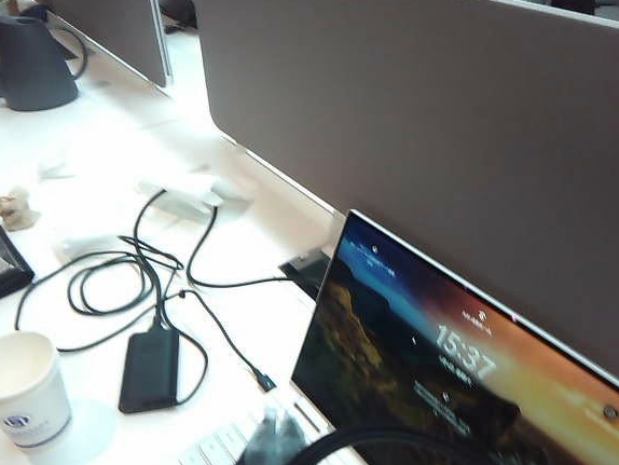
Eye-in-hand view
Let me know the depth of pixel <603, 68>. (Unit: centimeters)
37.3 centimeters
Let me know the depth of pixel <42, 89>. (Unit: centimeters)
106.9 centimeters
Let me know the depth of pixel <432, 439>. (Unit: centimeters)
38.7 centimeters
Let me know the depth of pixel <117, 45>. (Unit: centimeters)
126.9 centimeters
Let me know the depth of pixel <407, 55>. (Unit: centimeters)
52.3 centimeters
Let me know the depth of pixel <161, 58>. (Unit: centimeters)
108.5 centimeters
